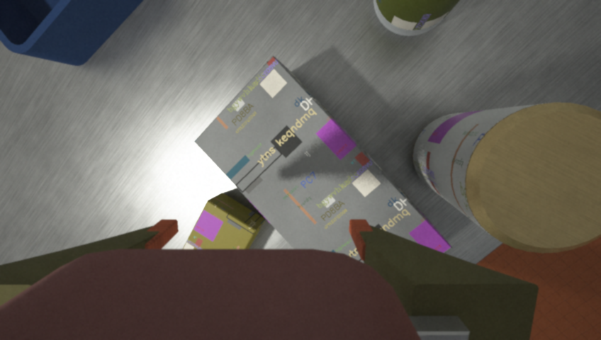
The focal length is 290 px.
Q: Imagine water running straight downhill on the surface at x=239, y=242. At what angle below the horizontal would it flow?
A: 0 degrees
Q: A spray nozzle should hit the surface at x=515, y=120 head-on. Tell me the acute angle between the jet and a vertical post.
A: 44 degrees
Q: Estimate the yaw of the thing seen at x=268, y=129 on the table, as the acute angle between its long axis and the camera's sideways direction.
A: 46 degrees
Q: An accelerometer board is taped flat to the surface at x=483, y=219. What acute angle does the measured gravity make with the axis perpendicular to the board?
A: 46 degrees
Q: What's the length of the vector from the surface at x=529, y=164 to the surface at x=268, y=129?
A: 14.4 cm
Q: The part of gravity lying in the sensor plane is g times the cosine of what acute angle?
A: 77 degrees
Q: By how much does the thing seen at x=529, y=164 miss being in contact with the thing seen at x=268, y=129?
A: 1.8 cm
